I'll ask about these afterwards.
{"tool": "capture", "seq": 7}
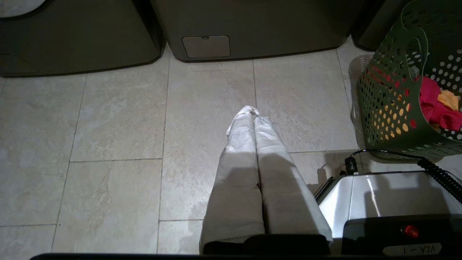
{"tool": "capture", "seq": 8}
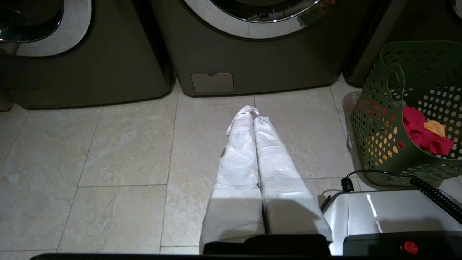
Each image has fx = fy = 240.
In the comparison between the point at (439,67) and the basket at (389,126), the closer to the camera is the basket at (389,126).
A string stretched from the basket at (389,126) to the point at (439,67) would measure 13.4 inches.
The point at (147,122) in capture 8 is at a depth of 38.9 inches.
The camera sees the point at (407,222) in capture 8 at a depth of 19.9 inches.
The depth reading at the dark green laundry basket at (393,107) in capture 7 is 24.2 inches.
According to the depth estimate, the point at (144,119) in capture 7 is 34.5 inches from the camera.
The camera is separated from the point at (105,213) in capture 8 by 32.0 inches.
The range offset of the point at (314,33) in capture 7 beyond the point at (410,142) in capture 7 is 10.4 inches.
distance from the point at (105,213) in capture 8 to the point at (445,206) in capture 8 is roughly 37.9 inches
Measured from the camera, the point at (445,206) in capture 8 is 20.2 inches away.
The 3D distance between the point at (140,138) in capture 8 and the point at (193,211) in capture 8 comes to 14.7 inches.
